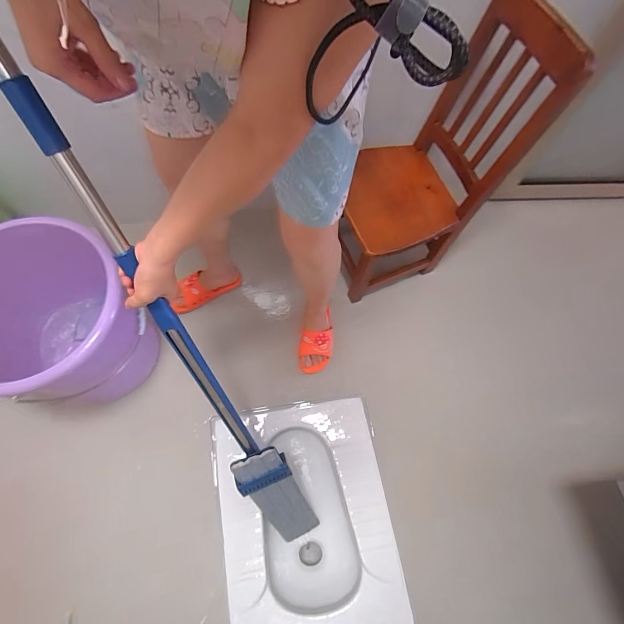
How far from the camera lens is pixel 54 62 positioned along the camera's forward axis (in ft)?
1.038

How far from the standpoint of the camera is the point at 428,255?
3.602 feet

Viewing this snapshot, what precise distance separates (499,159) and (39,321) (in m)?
1.223

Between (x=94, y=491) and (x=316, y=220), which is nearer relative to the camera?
(x=316, y=220)

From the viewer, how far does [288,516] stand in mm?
896

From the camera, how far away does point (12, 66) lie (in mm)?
360

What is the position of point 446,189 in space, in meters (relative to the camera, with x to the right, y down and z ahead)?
(0.351, -0.317, 0.963)

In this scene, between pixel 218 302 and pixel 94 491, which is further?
pixel 218 302

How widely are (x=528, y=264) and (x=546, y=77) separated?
814 mm

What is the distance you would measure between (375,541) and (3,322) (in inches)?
43.03

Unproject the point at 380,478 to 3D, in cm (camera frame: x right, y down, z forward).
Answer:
(18.2, 45.0, 90.5)

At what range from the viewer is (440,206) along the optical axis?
94.3cm

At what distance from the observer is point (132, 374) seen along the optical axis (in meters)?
0.947

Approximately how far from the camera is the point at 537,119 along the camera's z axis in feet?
2.378

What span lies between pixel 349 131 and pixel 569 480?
1148mm

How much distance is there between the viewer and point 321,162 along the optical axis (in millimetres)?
541

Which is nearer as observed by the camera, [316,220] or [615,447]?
[316,220]

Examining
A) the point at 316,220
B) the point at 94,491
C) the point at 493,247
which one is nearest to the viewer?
the point at 316,220

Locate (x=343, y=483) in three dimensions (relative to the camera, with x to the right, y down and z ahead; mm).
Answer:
(83, 471, 912)

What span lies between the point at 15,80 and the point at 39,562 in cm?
108.8

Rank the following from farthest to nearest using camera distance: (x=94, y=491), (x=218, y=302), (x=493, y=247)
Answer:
(x=493, y=247), (x=218, y=302), (x=94, y=491)

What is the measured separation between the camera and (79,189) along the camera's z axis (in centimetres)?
42.2

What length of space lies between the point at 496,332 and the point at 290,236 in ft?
3.441
